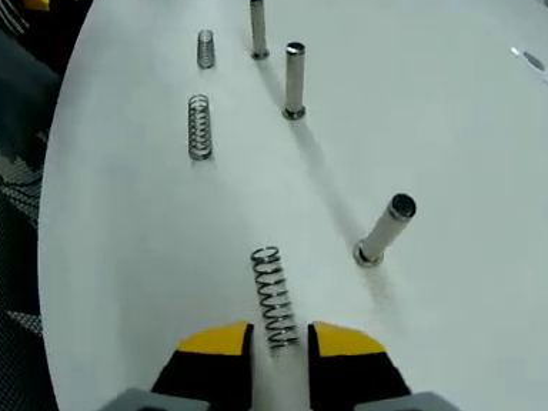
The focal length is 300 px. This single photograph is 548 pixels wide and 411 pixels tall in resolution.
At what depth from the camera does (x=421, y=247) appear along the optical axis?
6.31 inches

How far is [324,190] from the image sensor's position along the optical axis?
181mm

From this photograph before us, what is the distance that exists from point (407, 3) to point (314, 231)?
1.205ft

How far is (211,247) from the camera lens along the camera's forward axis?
0.542 ft

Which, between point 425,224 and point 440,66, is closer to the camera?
point 425,224

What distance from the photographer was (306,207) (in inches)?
6.91

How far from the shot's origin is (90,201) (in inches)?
7.14

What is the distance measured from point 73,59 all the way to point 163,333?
339mm

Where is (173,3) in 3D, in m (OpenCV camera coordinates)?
(-0.141, -0.273, 0.329)

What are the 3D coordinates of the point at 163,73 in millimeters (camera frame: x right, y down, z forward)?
(-102, -119, 244)

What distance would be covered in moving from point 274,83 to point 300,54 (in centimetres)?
7.1

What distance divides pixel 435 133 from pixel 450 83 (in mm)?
79

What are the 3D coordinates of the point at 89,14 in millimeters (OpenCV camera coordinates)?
(-308, -303, 351)

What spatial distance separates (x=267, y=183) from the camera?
0.605ft

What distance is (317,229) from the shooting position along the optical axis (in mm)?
169

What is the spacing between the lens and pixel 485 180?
0.180 metres

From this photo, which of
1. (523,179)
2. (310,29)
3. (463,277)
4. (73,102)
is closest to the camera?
(463,277)

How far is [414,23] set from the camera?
0.947 ft

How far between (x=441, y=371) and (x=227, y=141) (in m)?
0.195

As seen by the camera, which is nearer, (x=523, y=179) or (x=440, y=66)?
(x=523, y=179)

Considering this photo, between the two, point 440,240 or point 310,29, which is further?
point 310,29

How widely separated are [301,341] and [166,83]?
0.742 ft

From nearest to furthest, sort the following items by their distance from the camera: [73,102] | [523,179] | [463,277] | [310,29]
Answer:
[463,277], [523,179], [73,102], [310,29]
